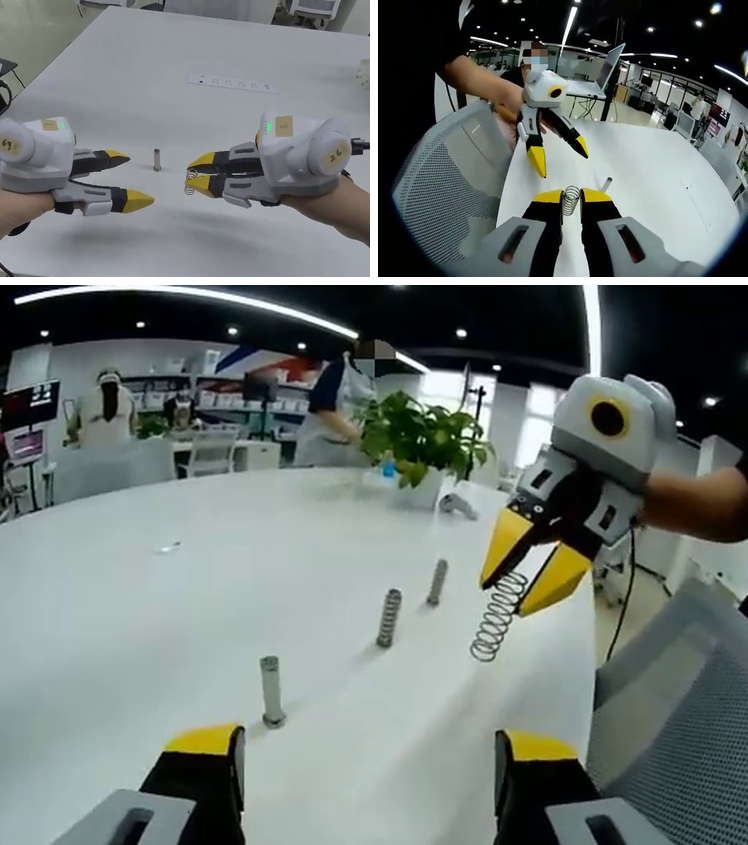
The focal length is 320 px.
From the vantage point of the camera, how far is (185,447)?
8.058 feet

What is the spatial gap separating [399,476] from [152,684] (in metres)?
0.764

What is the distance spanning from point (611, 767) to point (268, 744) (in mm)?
287

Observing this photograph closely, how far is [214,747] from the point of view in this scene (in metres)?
0.081

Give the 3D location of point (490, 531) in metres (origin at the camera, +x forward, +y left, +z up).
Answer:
(0.805, -0.307, 0.092)

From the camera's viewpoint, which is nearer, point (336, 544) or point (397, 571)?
point (397, 571)

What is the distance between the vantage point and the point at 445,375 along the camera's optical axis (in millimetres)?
4747

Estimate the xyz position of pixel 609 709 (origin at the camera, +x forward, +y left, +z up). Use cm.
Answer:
(26.1, -26.5, -15.8)

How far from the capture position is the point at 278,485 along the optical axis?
0.972 metres

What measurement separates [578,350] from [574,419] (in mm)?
4685

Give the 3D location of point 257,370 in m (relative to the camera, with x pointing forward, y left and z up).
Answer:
(4.466, 1.971, 3.334)

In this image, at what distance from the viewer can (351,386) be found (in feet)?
4.391

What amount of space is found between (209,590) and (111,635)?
0.442 ft

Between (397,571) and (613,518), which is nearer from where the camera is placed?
(613,518)

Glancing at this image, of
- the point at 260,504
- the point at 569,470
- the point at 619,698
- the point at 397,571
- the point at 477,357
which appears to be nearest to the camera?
the point at 569,470

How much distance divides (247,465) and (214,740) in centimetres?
319.2

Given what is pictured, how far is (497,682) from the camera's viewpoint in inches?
10.51

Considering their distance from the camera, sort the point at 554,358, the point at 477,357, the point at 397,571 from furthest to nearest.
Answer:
the point at 477,357
the point at 554,358
the point at 397,571

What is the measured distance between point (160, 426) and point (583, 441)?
3723mm

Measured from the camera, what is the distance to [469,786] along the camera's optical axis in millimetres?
164

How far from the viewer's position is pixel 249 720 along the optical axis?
193 mm

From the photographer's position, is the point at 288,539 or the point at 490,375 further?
the point at 490,375

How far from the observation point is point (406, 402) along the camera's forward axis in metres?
0.822
